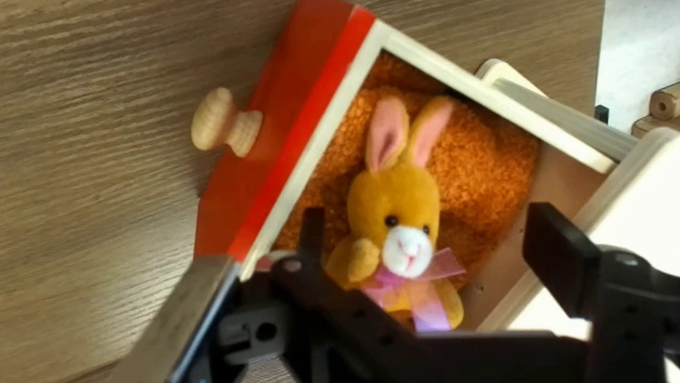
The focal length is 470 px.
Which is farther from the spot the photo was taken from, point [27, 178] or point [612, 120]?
Point [612, 120]
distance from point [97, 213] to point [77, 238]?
1.7 centimetres
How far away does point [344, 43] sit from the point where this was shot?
11.8 centimetres
